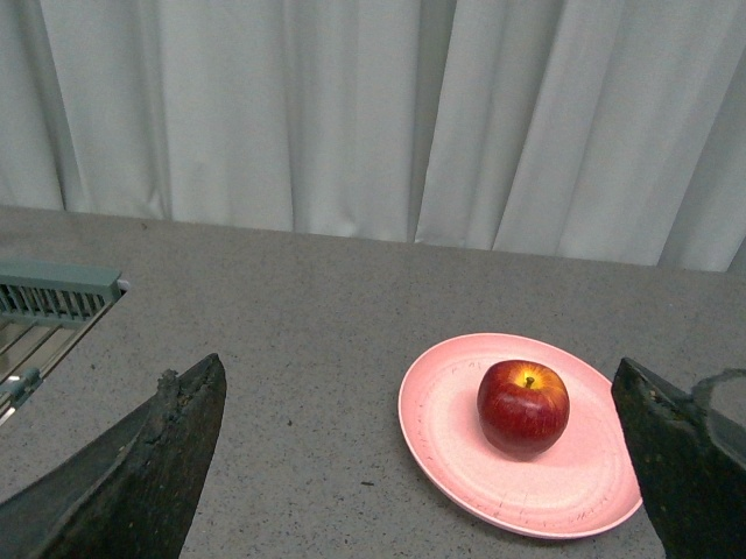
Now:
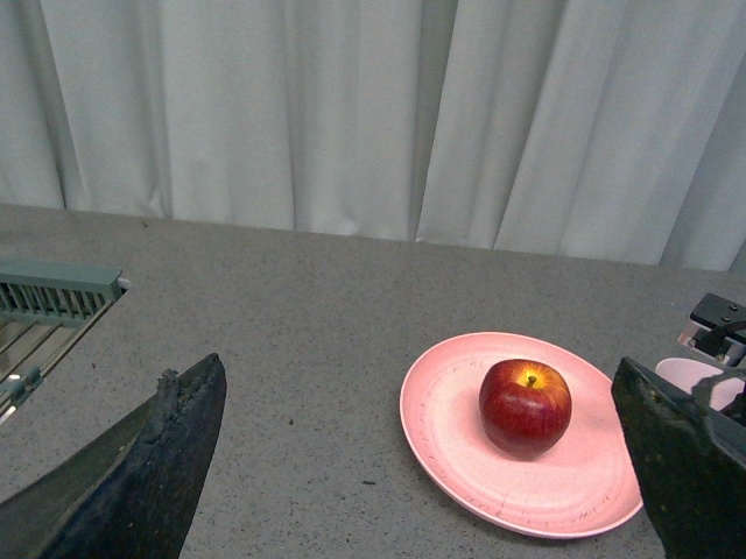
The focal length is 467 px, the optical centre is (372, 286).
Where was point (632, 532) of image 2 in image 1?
[630, 532]
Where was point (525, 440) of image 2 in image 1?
[523, 441]
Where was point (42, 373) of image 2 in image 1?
[41, 374]
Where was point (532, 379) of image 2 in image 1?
[530, 379]
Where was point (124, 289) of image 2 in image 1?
[123, 290]
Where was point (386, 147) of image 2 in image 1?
[385, 148]
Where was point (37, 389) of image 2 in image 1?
[37, 390]
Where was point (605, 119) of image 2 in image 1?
[603, 120]
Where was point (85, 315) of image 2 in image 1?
[85, 316]
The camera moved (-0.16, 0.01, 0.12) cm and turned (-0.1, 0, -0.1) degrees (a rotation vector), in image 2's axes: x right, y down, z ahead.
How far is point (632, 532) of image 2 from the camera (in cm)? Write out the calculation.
In image 1: (630, 532)
Lens distortion: small
Without the rotation = (630, 532) rotated by (0.1, 0, 0.1) degrees = (629, 531)
Disparity in x = 629 - 632 = -3 px, too small to triangulate
Estimated depth ≈ 37.0 cm
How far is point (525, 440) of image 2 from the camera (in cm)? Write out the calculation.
In image 1: (523, 441)
Lens distortion: small
Without the rotation = (523, 441) rotated by (0.1, 0, 0.1) degrees = (523, 440)
Disparity in x = 523 - 525 = -2 px, too small to triangulate
Estimated depth ≈ 38.5 cm
